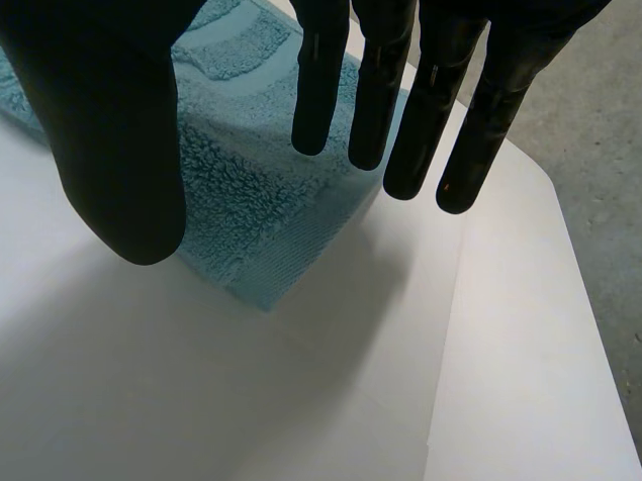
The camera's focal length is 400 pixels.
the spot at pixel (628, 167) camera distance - 54.0 cm.
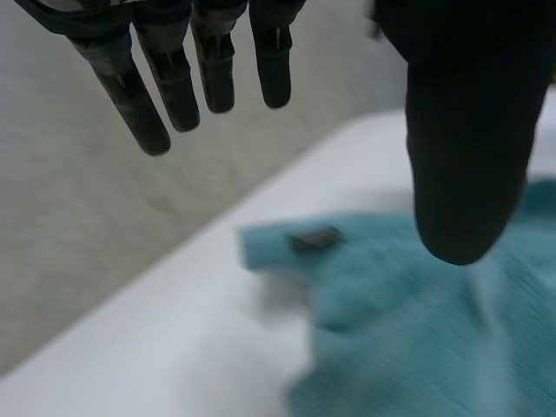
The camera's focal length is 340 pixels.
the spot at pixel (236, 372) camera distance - 36.8 cm.
